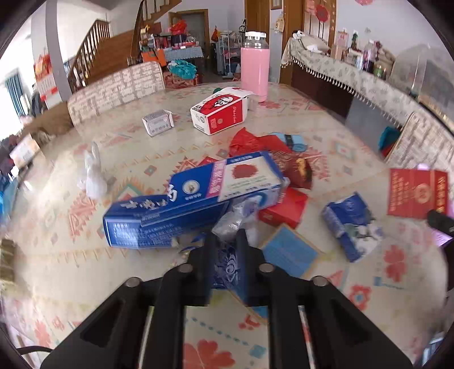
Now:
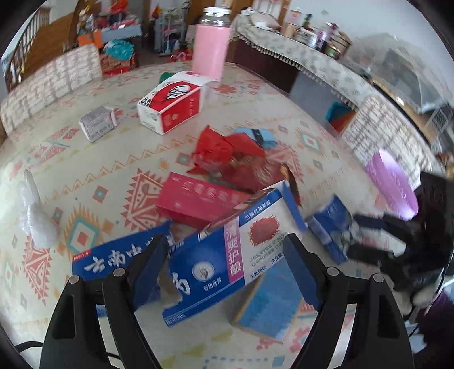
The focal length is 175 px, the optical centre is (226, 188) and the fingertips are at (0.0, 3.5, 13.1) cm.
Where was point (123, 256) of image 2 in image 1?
[153, 203]
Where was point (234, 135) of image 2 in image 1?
[266, 136]
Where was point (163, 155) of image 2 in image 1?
[207, 149]
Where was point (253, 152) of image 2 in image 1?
[278, 149]
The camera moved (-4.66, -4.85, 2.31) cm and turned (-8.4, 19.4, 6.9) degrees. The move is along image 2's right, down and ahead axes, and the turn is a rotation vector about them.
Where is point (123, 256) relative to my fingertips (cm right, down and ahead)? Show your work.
In image 1: (153, 203)
Lens distortion: too large to triangulate
Depth ≈ 11.2 cm
Right of the camera ≈ -8.1 cm
Down from the camera ≈ 5.3 cm
From the fingertips = (right, down, depth) − fingertips = (-8.1, 5.3, 11.2) − (0.0, 3.5, 13.1) = (-8.1, 1.8, -1.9) cm
Would the fingertips close on that exact spot? no
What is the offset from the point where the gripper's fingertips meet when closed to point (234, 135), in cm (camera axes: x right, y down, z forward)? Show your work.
In image 1: (266, 136)
Lens distortion: small
Corrected for the turn = (266, 136) rotated by (8.4, -19.4, -6.9) degrees = (198, 106)
Shift in x = 198 − 234 = -36 px
Pixels from centre = 198 − 226 = -28 px
Depth = (focal length × move right − pixels from centre × move ahead) / shift = (175 × (-4.66) − (-28) × 2.31) / (-36) = (-815.5 − (-64.68)) / (-36) = -750.82 / (-36) = 20.9 cm
Right of the camera ≈ 1.0 cm
Down from the camera ≈ -6.6 cm
From the fingertips = (right, down, depth) − fingertips = (1.0, -6.6, 20.9) − (0.0, 3.5, 13.1) = (1.0, -10.1, 7.8) cm
Would the fingertips close on that exact spot? no
